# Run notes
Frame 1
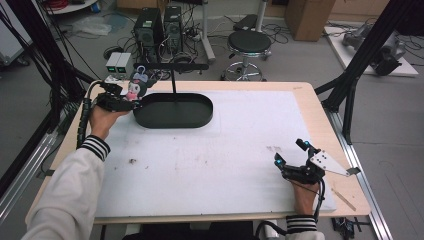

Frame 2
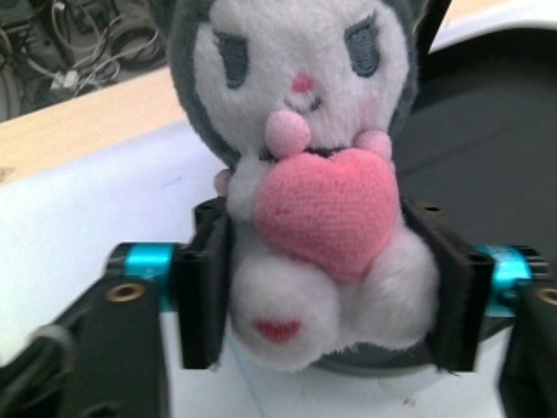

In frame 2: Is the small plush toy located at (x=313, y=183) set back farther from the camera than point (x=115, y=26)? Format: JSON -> {"estimate": false}
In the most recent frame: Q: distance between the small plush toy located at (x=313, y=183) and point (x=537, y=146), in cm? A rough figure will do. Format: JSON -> {"estimate_cm": 24}
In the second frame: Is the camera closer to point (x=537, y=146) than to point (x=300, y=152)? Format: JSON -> {"estimate": false}
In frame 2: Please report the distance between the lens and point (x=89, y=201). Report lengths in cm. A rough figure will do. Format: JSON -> {"estimate_cm": 23}
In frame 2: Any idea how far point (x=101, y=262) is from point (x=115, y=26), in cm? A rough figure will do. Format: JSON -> {"estimate_cm": 144}
